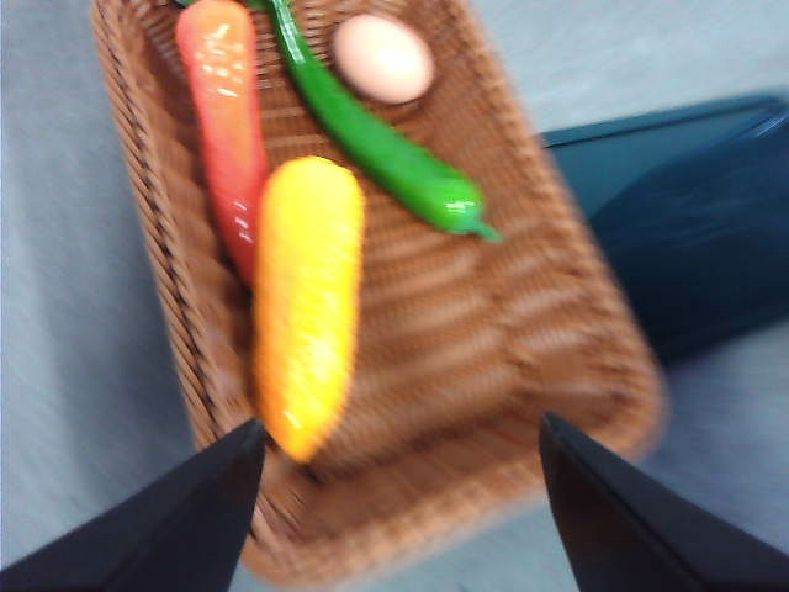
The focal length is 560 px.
If the robot kept only the right half of the image, would the orange-red tapered carrot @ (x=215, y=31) still be visible?
Answer:
no
If someone blew on the orange-red tapered carrot from the side facing the middle of the photo, which way would it drift in the image, left or right?
Answer:
left
